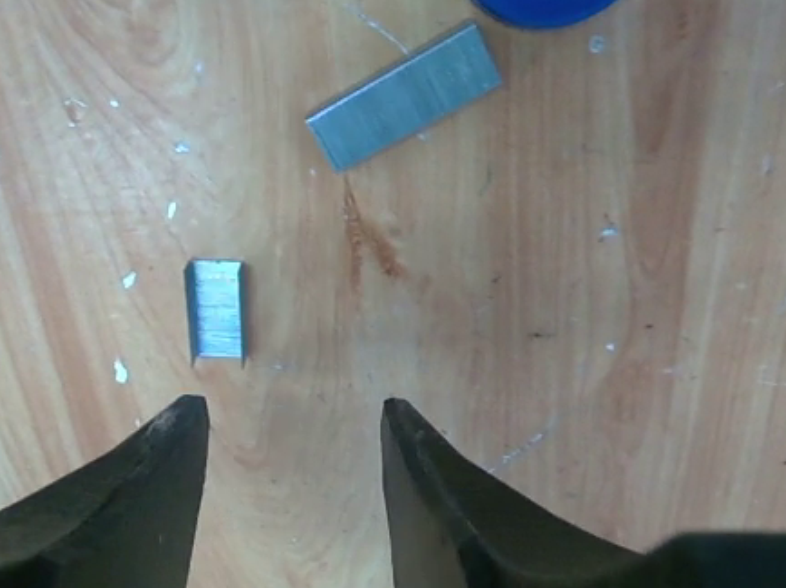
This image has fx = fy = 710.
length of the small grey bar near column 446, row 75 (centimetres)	4
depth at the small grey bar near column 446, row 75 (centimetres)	13
